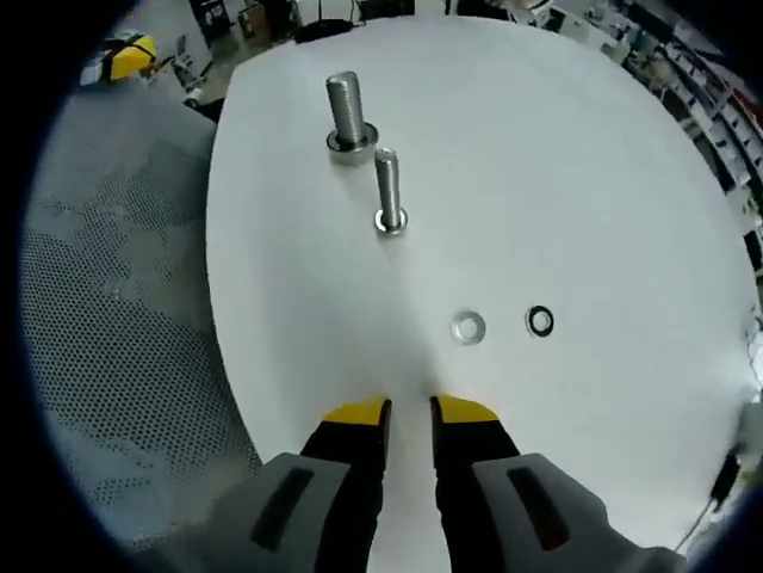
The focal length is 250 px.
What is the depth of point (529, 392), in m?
0.122
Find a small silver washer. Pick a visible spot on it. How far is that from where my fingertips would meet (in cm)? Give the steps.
Where the fingertips would meet: pixel (419, 388), depth ≈ 12.8 cm
Small silver washer: pixel (467, 325), depth ≈ 13.4 cm
Ahead = object depth − fingertip depth = 13.4 − 12.8 = 0.6 cm
Right of the fingertips ≈ 2.7 cm
Down from the fingertips ≈ -3.4 cm
Straight-line distance = √(ahead² + right² + down²) = √(0.6² + 2.7² + (-3.4)²) = 4.4 cm
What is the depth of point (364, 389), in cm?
12.6
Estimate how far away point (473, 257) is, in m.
0.146
